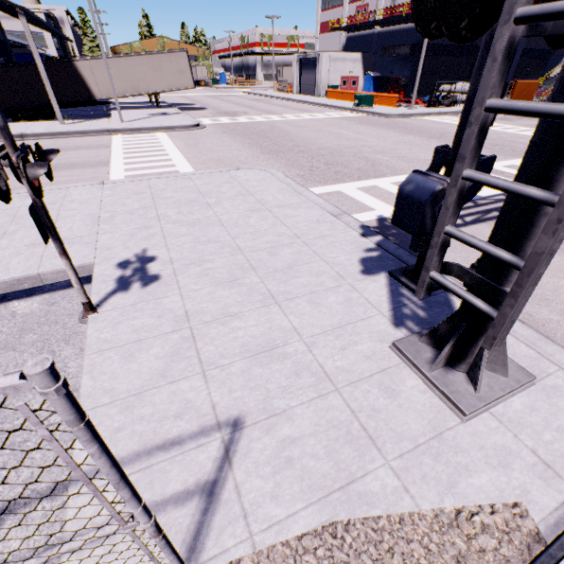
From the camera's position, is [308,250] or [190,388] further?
[308,250]

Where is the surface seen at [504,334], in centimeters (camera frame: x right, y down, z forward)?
(185, 44, 246)

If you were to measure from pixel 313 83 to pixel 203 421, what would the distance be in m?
49.3

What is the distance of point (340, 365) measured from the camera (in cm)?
347

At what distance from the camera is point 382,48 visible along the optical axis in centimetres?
3807

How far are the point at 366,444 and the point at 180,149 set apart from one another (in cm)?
1523

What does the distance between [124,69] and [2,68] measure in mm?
8072

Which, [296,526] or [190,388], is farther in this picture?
[190,388]

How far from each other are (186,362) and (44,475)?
5.03 feet

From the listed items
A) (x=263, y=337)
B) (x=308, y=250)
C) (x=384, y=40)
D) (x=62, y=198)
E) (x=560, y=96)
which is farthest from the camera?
(x=384, y=40)

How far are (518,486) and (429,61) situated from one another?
152 feet

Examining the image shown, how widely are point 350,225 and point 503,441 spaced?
481 cm

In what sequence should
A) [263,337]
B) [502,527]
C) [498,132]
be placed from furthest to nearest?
[498,132]
[263,337]
[502,527]

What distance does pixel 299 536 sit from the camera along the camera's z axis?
7.12 feet

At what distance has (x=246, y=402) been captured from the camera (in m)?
3.09

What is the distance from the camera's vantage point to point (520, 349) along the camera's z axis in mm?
3654

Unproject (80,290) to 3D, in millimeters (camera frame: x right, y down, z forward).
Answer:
(-2661, 113, 4062)

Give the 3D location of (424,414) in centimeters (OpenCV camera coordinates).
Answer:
(142, 132, 295)

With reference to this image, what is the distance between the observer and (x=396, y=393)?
3.16 metres

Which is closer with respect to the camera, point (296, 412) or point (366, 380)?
point (296, 412)

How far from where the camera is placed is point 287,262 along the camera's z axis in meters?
5.41

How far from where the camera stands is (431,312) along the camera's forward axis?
424cm

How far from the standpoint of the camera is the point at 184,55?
26354 millimetres
